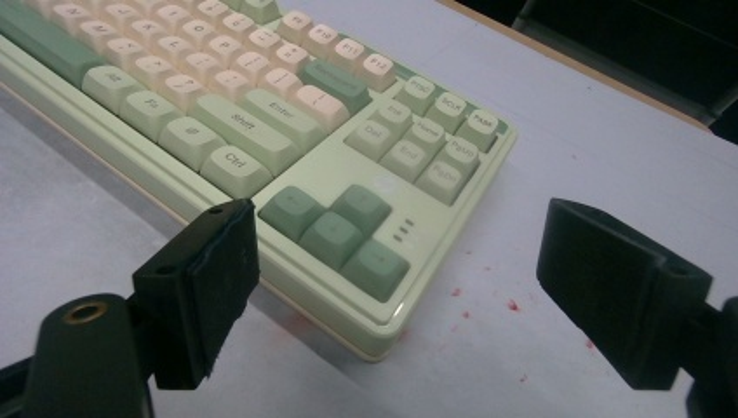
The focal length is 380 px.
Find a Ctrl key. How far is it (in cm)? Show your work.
Location: (234, 171)
Opposite edges: (211, 155), (259, 189)
Size in pixels = sqrt((259 - 211)^2 + (189 - 155)^2) = 59 px
Actual size: about 2.2 cm
Distance from the camera = focal length * actual size / size in pixels = 380 * 2.2 / 59 = 14.2 cm
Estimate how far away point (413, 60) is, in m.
0.308
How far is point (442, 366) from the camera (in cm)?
14.5
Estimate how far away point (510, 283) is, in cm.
18.1
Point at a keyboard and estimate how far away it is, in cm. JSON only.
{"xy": [232, 101], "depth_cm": 17.4}
